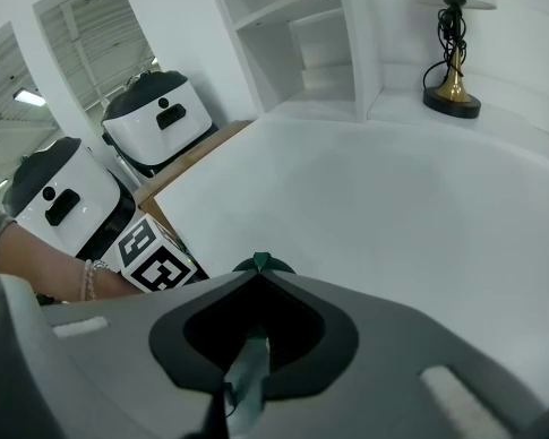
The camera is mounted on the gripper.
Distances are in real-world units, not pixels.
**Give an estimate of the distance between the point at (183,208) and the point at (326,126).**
about 315 mm

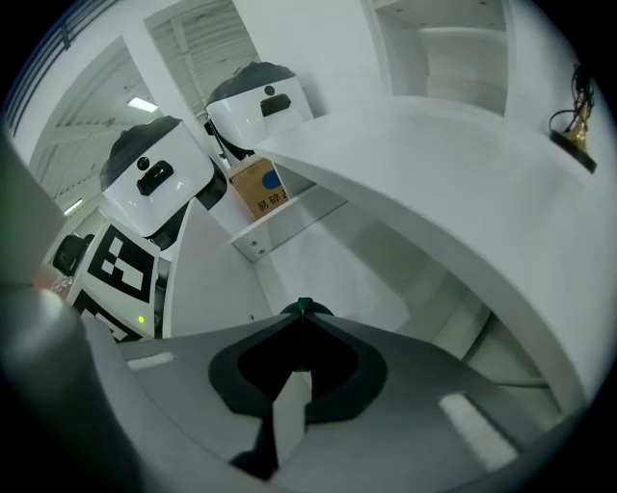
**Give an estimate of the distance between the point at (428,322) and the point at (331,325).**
about 178 mm

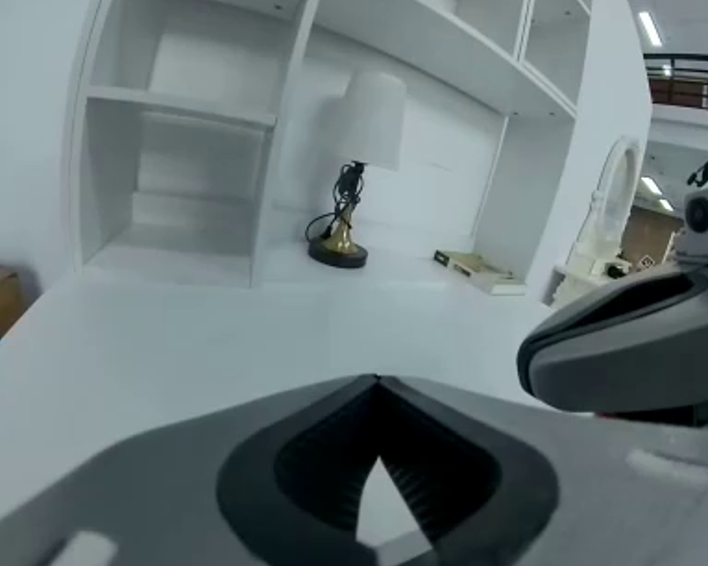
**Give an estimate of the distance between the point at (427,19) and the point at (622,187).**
about 1884 mm

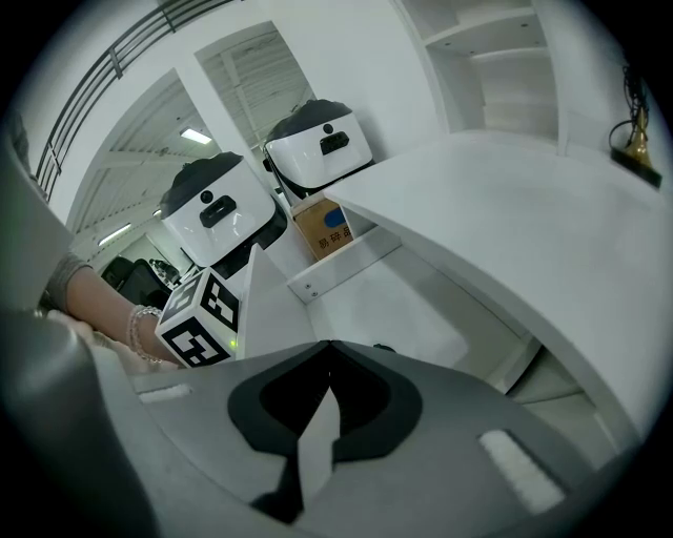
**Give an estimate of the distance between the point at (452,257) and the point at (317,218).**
about 529 mm

